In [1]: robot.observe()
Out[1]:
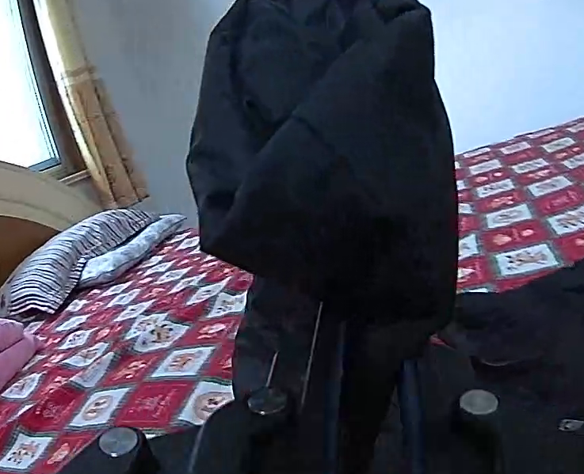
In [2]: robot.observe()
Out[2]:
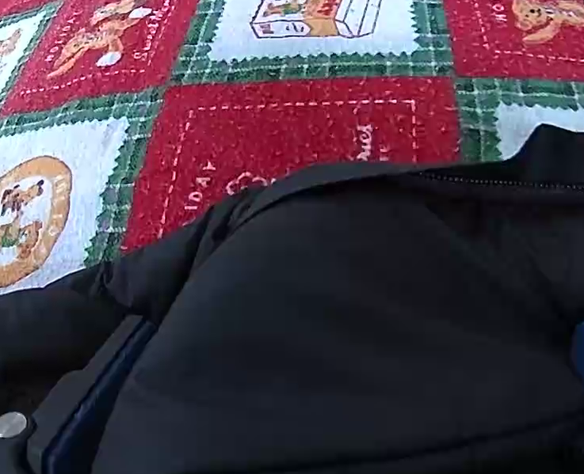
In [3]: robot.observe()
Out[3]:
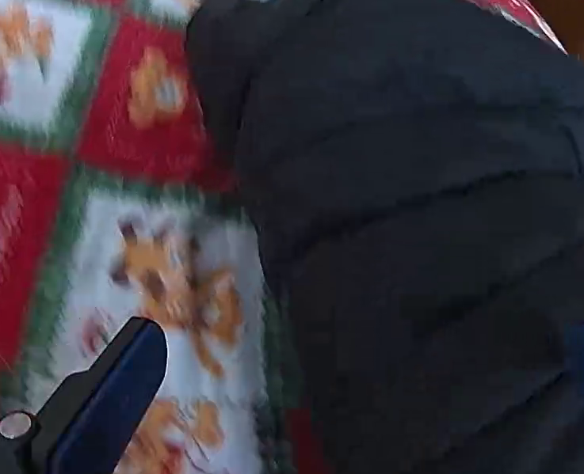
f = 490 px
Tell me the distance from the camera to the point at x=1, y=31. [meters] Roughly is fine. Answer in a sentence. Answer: Seen from the camera, the point at x=1, y=31 lies at a depth of 0.19 m.
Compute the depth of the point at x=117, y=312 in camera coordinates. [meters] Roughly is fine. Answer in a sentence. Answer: Measured from the camera, the point at x=117, y=312 is 0.16 m away.
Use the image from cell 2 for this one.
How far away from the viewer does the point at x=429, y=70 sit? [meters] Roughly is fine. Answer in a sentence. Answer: The depth at the point at x=429, y=70 is 0.12 m.
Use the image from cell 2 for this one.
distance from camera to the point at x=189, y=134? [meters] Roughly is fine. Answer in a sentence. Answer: Measured from the camera, the point at x=189, y=134 is 0.13 m away.
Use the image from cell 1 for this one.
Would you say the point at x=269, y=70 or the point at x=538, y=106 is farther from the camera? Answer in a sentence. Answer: Comparing the point at x=269, y=70 with the point at x=538, y=106, the object at greater depth is the point at x=538, y=106.
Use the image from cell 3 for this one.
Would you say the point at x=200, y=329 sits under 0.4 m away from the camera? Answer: yes
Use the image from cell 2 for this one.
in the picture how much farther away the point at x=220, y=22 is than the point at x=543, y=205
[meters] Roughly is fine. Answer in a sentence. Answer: The difference in camera distance, the point at x=220, y=22 minus the point at x=543, y=205, is 0.06 m.
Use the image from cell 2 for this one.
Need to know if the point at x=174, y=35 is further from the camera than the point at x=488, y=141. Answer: yes
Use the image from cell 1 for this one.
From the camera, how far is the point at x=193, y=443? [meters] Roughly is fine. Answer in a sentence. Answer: In camera coordinates, the point at x=193, y=443 has a depth of 0.08 m.
